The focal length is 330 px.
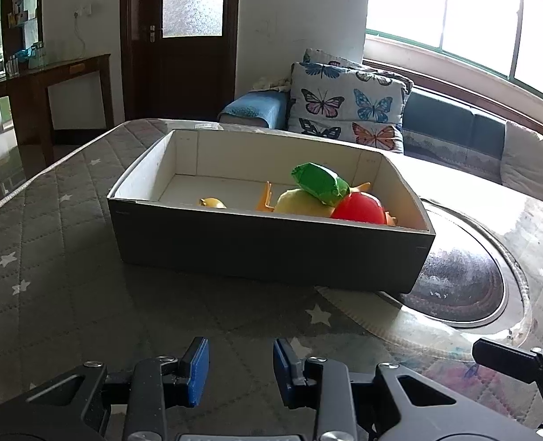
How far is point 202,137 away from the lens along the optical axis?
407 mm

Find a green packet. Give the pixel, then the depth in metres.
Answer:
(321, 182), 0.282 metres

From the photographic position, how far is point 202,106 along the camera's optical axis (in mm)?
2285

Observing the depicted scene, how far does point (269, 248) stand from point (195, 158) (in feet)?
0.70

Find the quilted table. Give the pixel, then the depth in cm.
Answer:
(31,273), 26.0 cm

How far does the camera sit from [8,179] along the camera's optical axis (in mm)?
1911

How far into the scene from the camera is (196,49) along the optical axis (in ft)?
6.90

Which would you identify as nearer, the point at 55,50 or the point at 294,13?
the point at 294,13

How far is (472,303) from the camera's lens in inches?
11.69

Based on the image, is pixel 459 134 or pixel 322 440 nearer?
pixel 322 440

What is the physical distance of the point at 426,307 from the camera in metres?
0.28

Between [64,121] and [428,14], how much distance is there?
312.6cm

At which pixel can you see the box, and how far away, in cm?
[265,248], 26.4 cm

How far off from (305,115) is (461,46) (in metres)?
1.77

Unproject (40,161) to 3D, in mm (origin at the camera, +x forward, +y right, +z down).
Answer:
(2138, -1805, -537)

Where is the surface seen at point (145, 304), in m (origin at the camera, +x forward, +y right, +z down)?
(0.249, -0.102, 0.067)

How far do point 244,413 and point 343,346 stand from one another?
9.3cm

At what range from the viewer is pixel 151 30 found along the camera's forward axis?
2.10m

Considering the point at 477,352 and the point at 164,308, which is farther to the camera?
the point at 164,308

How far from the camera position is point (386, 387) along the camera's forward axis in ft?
0.25

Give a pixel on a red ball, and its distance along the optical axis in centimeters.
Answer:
(358, 206), 28.2 centimeters
